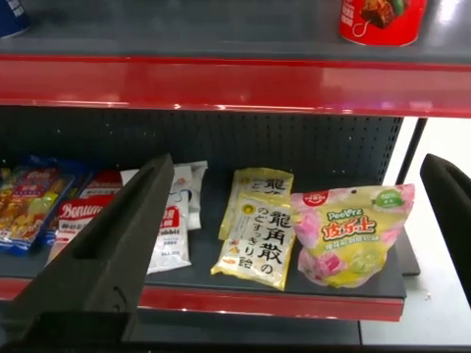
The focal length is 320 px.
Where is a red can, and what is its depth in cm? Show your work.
Position in the image: (380, 23)
Edges: (340, 23), (420, 23)
Apparent size = 420 - 340 = 80 px
True size ≈ 6.0 cm
Depth = focal length * true size / apparent size = 320 * 6.0 / 80 = 24.0 cm
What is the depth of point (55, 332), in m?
0.063
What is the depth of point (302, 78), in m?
0.244
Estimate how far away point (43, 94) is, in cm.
26.1
